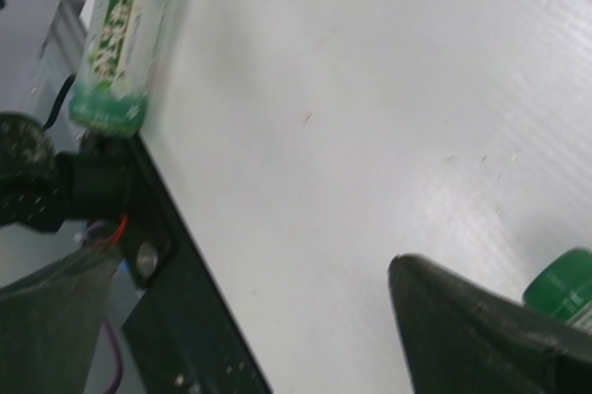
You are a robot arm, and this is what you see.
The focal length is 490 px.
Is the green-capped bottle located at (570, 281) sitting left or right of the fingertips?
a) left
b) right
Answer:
b)
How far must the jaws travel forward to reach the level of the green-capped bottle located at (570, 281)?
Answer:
0.9 cm.
